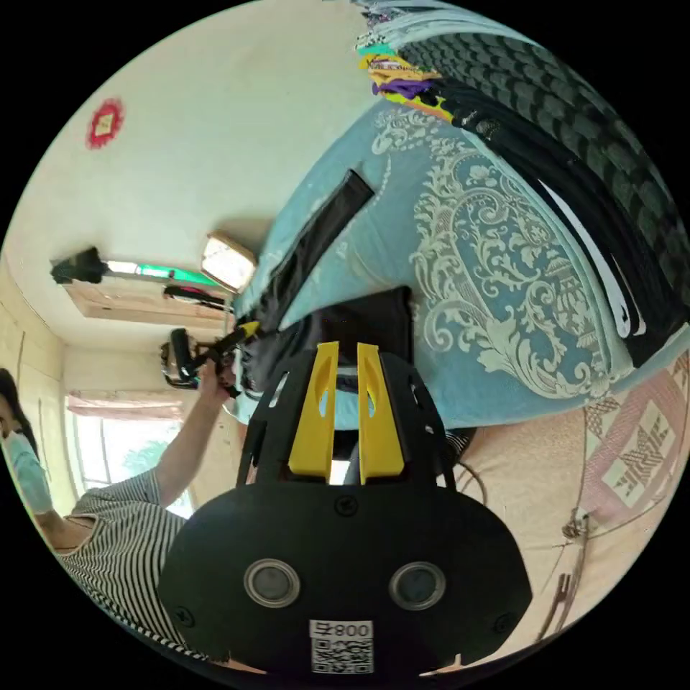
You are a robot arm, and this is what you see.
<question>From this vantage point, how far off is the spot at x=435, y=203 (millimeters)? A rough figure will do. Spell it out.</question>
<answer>three hundred thirty-six millimetres</answer>
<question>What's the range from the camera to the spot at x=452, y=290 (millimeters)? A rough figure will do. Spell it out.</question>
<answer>three hundred fourteen millimetres</answer>
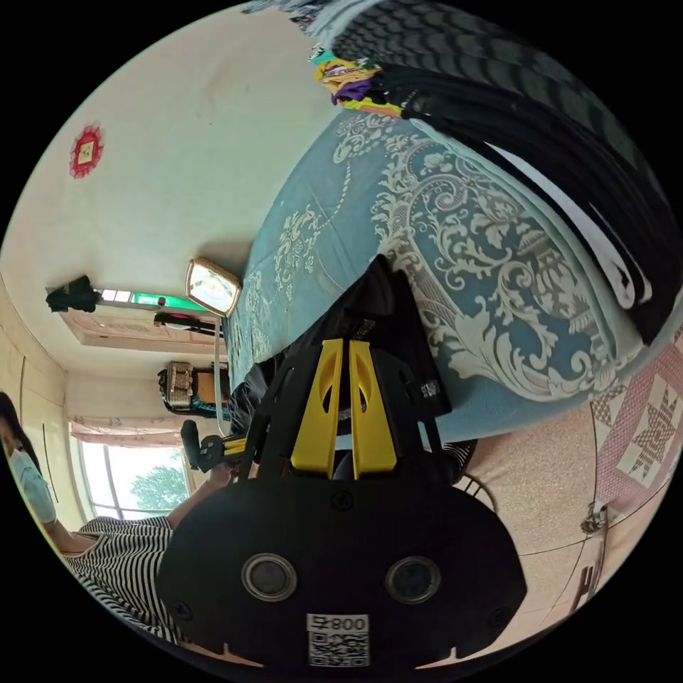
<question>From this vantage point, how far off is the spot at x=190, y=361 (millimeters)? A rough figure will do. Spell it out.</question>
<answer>two thousand six hundred fifty-eight millimetres</answer>
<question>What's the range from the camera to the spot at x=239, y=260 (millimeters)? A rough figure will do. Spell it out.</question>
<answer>one thousand two hundred ninety-four millimetres</answer>
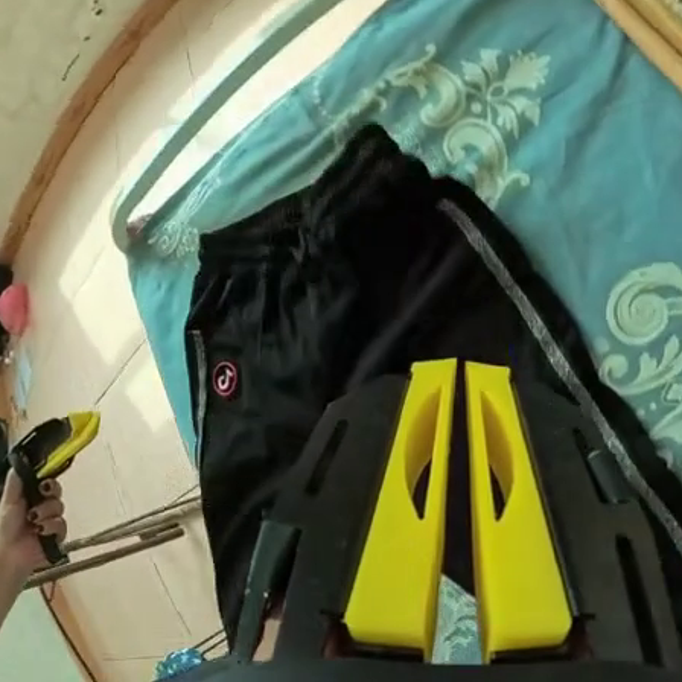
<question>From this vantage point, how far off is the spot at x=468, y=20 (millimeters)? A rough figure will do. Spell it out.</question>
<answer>five hundred thirty-six millimetres</answer>
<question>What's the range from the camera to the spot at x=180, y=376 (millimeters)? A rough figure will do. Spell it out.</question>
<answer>eight hundred thirty-seven millimetres</answer>
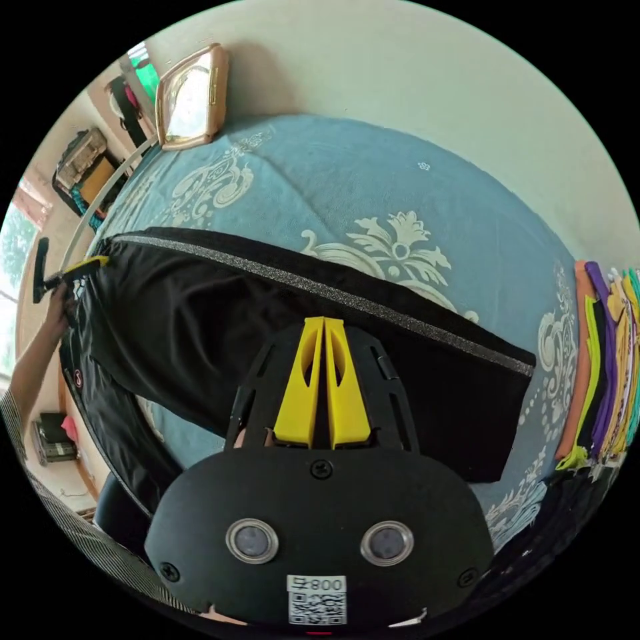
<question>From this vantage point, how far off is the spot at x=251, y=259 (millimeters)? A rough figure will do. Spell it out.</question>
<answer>two hundred sixty-five millimetres</answer>
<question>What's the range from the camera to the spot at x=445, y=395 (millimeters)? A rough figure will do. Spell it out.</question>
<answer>two hundred fourteen millimetres</answer>
